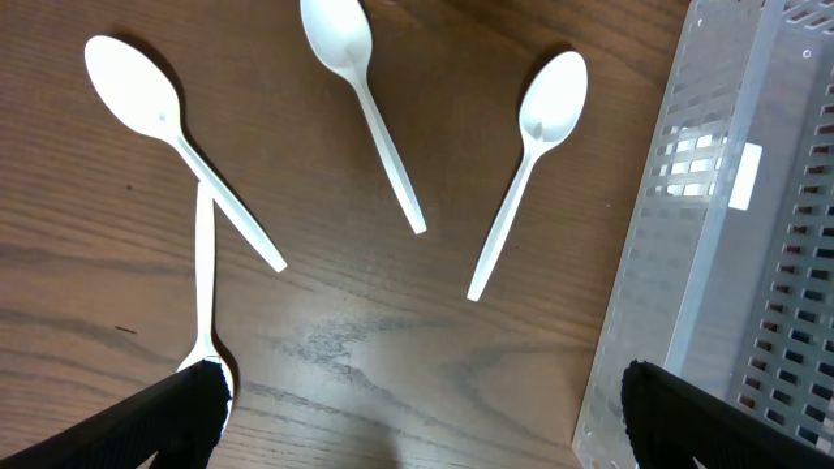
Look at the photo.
- Gripper needs to face the white plastic spoon located at x=134, y=89. What's the shift across and up/down? Use a full sentence.
- Aiming the tool tip at the white plastic spoon located at x=134, y=89 without moving forward requires 16.9cm to the left and 4.1cm up.
- how much further forward from fingertips to the white plastic spoon located at x=134, y=89
Use a full sentence.
- The fingertips would come level with the white plastic spoon located at x=134, y=89 after a forward move of 18.9cm.
